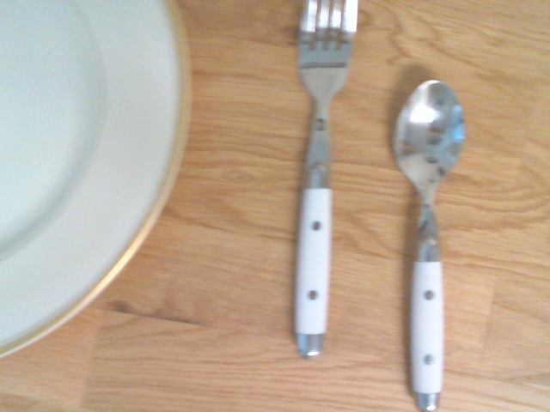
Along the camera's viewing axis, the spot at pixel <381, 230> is 0.28 m out.
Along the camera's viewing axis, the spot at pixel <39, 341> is 0.28 m out.
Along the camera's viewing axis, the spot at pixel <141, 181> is 0.26 m out.
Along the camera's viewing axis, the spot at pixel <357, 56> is 0.28 m out.
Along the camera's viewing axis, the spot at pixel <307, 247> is 0.26 m out.
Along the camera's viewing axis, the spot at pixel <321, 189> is 0.27 m out.
